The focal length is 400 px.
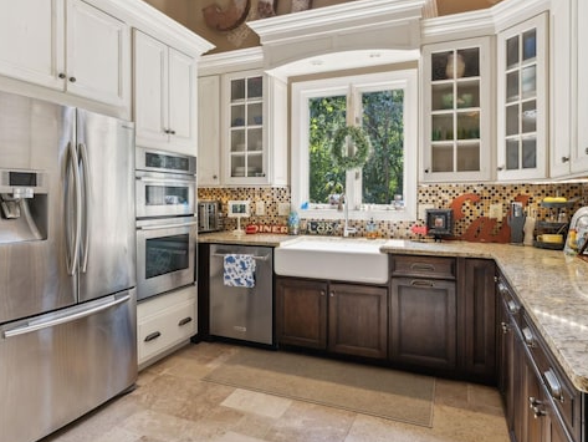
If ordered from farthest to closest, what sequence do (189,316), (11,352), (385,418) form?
1. (189,316)
2. (385,418)
3. (11,352)

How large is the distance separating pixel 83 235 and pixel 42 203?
273 mm

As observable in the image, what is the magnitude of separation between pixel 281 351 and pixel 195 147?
184 cm

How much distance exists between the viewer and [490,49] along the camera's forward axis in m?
2.79

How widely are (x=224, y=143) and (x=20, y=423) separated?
101 inches

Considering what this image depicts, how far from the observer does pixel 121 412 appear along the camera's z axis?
2446 mm

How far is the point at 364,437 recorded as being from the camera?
2.17m

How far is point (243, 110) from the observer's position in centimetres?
375

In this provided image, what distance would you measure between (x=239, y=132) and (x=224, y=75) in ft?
1.87

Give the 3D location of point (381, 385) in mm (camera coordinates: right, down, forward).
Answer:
(593, 1109, 2721)

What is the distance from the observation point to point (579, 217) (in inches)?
97.2

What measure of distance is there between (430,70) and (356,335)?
6.86 ft

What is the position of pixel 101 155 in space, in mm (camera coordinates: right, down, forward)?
(-1130, -390, 2349)

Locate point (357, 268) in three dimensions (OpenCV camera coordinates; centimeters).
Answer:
(47, 34, 292)

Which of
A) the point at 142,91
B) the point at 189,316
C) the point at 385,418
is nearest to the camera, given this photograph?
the point at 385,418

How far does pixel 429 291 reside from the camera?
9.01ft

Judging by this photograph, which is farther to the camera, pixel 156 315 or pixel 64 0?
pixel 156 315

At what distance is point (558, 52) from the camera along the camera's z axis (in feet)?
7.20

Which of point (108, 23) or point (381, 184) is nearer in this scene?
point (108, 23)

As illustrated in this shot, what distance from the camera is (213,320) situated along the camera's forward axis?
346 centimetres

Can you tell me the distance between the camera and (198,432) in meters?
2.24

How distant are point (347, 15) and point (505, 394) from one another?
9.04ft

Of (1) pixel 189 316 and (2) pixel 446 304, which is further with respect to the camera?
(1) pixel 189 316
